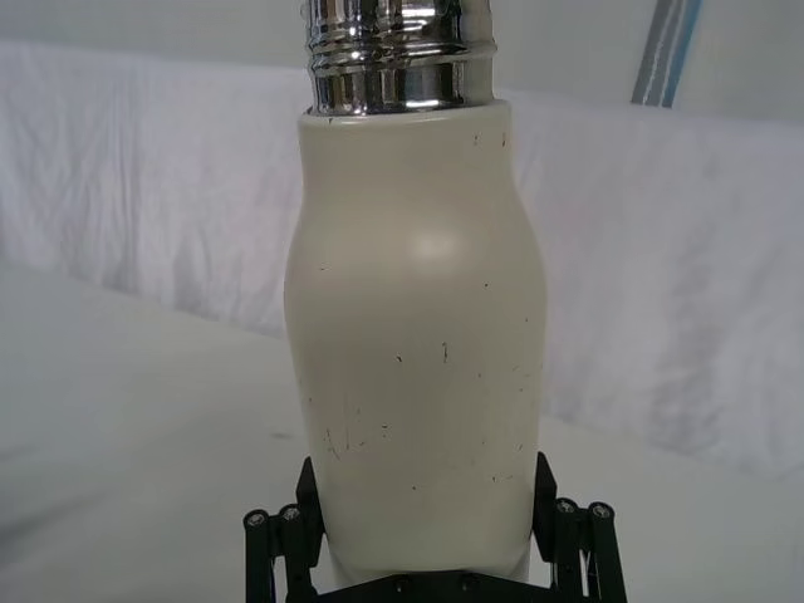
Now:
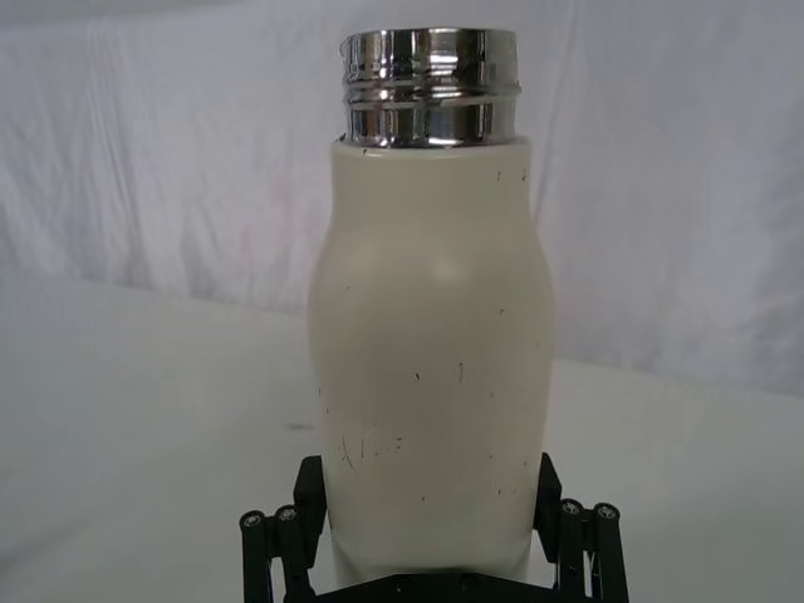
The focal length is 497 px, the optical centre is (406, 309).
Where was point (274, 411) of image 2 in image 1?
[257, 421]
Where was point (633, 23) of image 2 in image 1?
[581, 149]
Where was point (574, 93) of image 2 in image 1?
[532, 193]
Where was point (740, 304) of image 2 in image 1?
[642, 375]
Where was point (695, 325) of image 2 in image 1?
[607, 388]
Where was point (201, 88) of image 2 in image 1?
[219, 130]
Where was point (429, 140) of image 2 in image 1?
moved
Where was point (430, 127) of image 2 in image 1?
moved
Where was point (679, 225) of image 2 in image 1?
[601, 307]
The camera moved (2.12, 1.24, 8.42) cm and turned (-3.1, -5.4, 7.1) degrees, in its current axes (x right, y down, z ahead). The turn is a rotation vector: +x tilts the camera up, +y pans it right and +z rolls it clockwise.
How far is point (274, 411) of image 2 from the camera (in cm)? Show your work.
Same point in image 1: (257, 421)
Lens distortion: small
Corrected for the turn = (257, 421) rotated by (3.1, 5.4, -7.1) degrees = (321, 405)
Parallax in x = 321 − 274 = 47 px
Pixels from centre = 321 − 406 = -85 px
Depth = (focal length × move right − pixels from centre × move ahead) ÷ parallax = (497 × 2.12 − (-85) × 8.42) ÷ 47 = (1053.64 − (-715.7)) ÷ 47 = 1769.34 ÷ 47 = 37.6 cm
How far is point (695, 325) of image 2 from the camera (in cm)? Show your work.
Same point in image 1: (607, 388)
Lens distortion: small
Corrected for the turn = (607, 388) rotated by (3.1, 5.4, -7.1) degrees = (669, 334)
Parallax in x = 669 − 695 = -26 px
Pixels from centre = 669 − 406 = 263 px
Depth = (focal length × move right − pixels from centre × move ahead) ÷ parallax = (497 × 2.12 − 263 × 8.42) ÷ (-26) = (1053.64 − 2214.46) ÷ (-26) = -1160.82 ÷ (-26) = 44.6 cm
